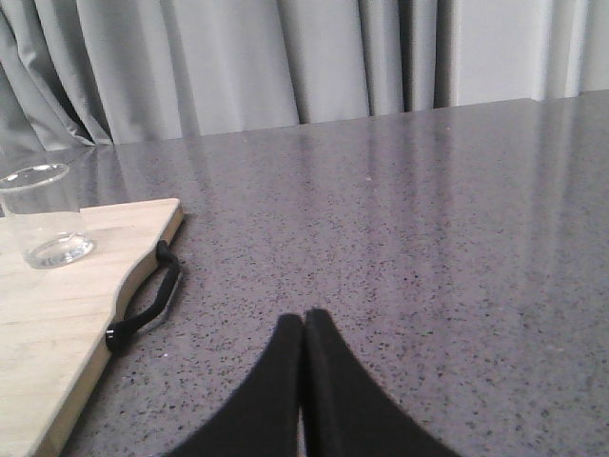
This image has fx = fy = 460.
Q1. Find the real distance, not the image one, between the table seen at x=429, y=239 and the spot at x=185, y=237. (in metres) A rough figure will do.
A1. About 0.20 m apart.

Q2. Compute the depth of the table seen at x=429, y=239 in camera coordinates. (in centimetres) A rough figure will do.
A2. 34 cm or so.

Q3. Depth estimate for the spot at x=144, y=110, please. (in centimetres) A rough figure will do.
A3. About 73 cm from the camera.

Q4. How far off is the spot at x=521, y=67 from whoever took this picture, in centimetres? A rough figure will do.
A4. 70 cm or so.

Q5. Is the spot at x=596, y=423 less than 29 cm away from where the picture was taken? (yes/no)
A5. yes

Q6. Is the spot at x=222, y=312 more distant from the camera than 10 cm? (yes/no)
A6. yes

